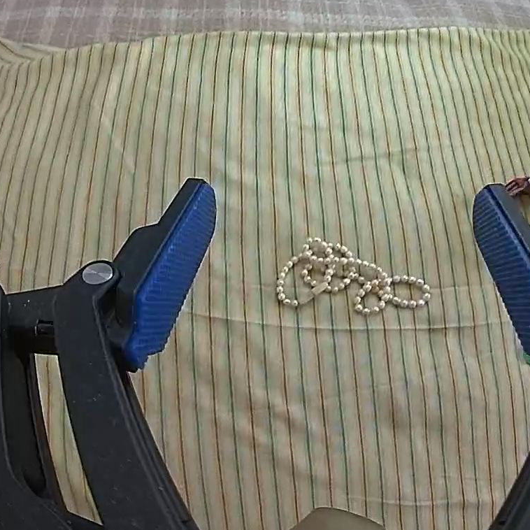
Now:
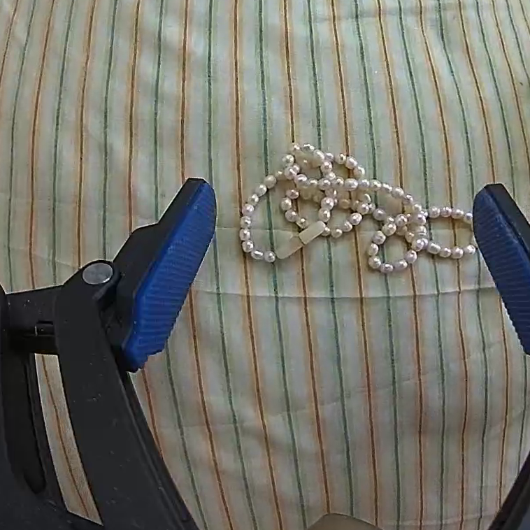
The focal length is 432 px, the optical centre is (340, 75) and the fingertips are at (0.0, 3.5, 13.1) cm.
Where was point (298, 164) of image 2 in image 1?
[311, 249]
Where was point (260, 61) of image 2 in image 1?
[287, 190]
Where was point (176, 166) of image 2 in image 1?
[237, 249]
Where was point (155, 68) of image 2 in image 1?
[223, 193]
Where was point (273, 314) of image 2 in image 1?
[295, 338]
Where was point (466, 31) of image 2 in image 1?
[420, 166]
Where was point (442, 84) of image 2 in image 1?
[402, 201]
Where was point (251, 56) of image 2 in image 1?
[282, 187]
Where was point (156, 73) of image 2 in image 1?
[224, 196]
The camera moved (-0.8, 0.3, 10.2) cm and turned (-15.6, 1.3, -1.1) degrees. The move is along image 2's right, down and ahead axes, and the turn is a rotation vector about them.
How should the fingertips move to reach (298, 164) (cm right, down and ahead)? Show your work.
Same point in image 1: (311, 249)
Lens distortion: too large to triangulate
Depth by eye ≈ 14.1 cm
Right of the camera = (x - centre x) · depth / focal length = (298 - 340) · 14.1 / 432 = -1.4 cm
Down from the camera = (y - centre y) · depth / focal length = (164 - 75) · 14.1 / 432 = 2.9 cm
Offset = (right, down, depth) - fingertips = (-1.4, 2.9, 14.1) - (0.0, 3.5, 13.1) = (-1.4, -0.6, 1.0) cm
Between the fingers? maybe
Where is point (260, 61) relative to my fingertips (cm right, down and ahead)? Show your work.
Same point in image 1: (287, 190)
Lens distortion: small
Without the rotation = (287, 190) rotated by (15.6, -1.3, 1.1) degrees = (278, 69)
Parallax in x = 278 - 260 = 18 px
Pixels from centre = 278 - 340 = -62 px
Depth = (focal length · move right - pixels from centre · move ahead) / parallax = (432 · (-0.8) - (-62) · 10.2) / 18 = (-345.6 - (-632.4)) / 18 = 286.8 / 18 = 15.9 cm
Right of the camera = (x - centre x) · depth / focal length = (260 - 340) · 15.9 / 432 = -2.9 cm
Down from the camera = (y - centre y) · depth / focal length = (61 - 75) · 15.9 / 432 = -0.5 cm
Offset = (right, down, depth) - fingertips = (-2.9, -0.5, 15.9) - (0.0, 3.5, 13.1) = (-2.9, -4.0, 2.8) cm
Between the fingers? no
